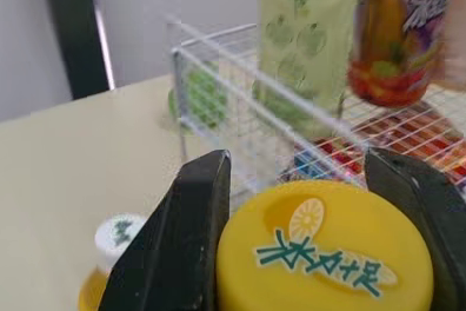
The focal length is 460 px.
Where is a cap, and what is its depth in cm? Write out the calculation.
Position in the image: (325, 277)
Edge pixels: (218, 290), (432, 290)
Size in the image = 432 - 218 = 214 px
Actual size ≈ 2.9 cm
Depth = focal length * actual size / size in the image = 460 * 2.9 / 214 = 6.2 cm
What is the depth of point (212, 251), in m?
0.067
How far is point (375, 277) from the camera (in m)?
0.063
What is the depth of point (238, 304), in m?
0.061
